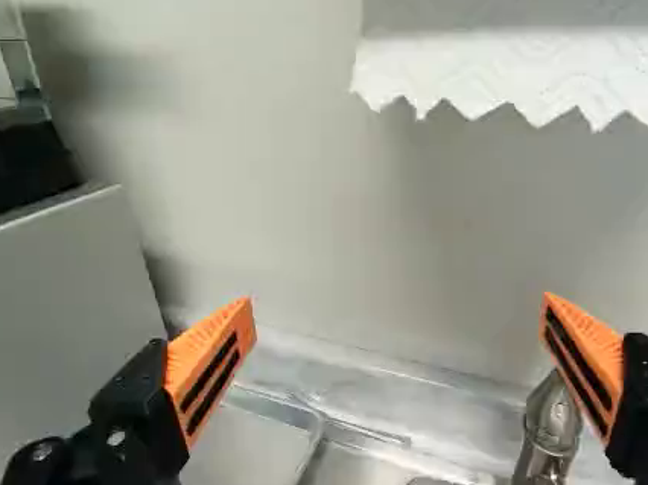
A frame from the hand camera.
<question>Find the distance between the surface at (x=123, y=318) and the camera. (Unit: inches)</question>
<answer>19.1 in.</answer>
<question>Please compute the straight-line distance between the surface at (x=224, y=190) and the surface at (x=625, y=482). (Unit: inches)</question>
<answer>23.5 in.</answer>
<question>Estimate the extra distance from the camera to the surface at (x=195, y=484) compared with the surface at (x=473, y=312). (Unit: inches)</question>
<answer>2.9 in.</answer>
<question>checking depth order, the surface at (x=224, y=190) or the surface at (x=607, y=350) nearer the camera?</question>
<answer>The surface at (x=607, y=350).</answer>
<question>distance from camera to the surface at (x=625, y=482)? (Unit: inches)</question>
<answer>14.9 in.</answer>
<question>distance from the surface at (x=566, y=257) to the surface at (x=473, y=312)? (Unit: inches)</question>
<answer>4.8 in.</answer>
